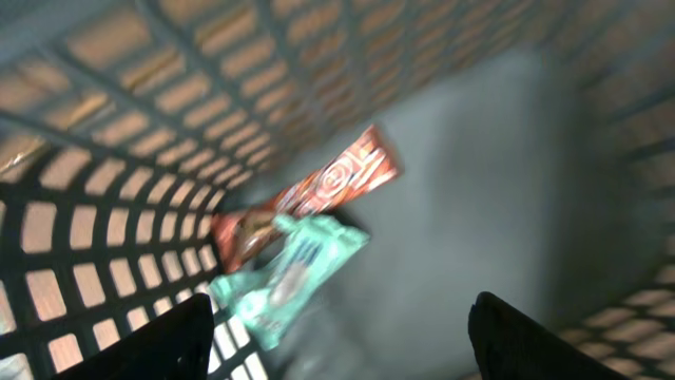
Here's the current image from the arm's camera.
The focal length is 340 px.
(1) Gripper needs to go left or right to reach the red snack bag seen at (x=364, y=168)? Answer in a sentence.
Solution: The answer is right.
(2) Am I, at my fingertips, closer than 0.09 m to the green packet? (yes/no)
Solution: No.
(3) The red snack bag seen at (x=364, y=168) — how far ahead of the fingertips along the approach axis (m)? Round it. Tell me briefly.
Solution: Approx. 0.20 m.
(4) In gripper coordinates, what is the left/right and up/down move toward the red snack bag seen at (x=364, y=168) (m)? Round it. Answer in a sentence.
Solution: Move 0.02 m right and 0.04 m down.
